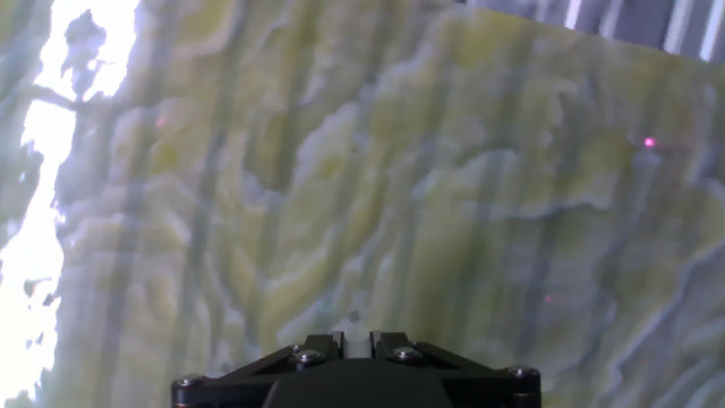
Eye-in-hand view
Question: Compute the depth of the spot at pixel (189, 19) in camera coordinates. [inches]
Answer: 11.3 inches

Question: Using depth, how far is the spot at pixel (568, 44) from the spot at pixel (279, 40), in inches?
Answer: 6.3 inches

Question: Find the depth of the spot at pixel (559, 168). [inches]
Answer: 11.4 inches

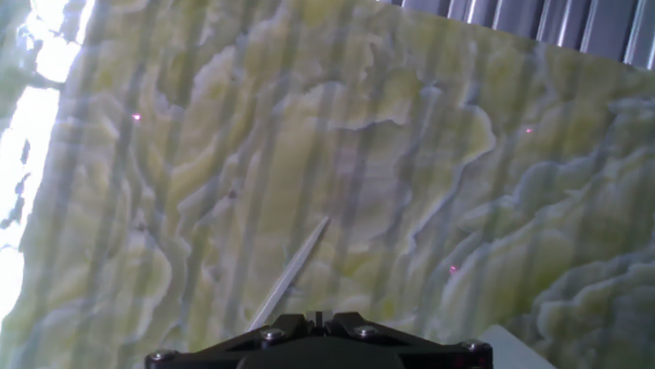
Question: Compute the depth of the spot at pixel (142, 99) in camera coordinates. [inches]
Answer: 16.3 inches

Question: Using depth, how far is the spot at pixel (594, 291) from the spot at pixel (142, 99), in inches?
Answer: 16.5 inches

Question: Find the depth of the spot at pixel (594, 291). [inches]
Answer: 16.7 inches

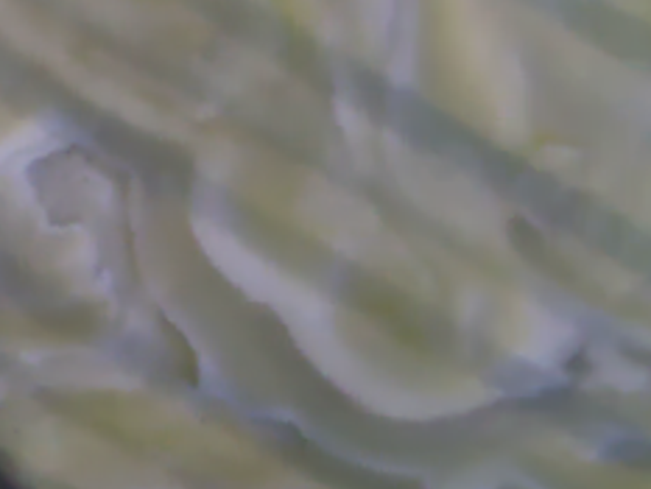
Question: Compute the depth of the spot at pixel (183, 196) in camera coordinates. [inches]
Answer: 11.5 inches

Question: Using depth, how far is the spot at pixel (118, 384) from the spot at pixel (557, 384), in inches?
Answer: 4.0 inches

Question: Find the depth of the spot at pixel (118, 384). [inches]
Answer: 11.5 inches

